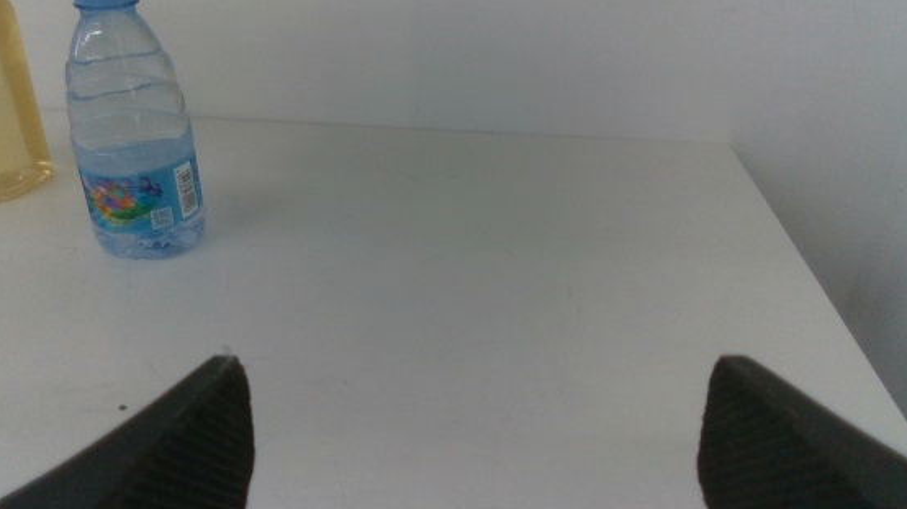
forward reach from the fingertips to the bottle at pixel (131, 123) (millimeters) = 295
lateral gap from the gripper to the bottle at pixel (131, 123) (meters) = left: 0.174
